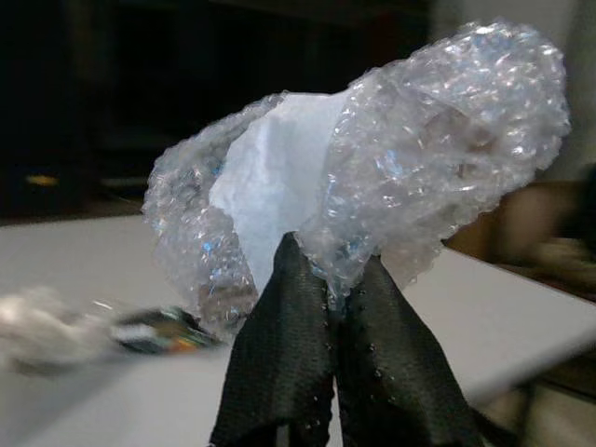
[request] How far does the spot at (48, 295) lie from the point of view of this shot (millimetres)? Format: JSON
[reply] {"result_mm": 363}
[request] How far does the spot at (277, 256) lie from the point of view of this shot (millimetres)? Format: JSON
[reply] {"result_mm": 83}
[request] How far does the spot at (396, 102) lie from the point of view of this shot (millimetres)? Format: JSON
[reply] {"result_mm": 95}
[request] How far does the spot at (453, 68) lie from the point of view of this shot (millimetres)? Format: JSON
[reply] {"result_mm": 93}
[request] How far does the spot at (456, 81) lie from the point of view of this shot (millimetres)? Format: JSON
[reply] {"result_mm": 91}
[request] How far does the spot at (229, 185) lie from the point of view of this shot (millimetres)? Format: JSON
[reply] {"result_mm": 132}
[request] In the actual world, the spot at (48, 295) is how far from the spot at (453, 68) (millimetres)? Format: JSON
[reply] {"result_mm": 404}
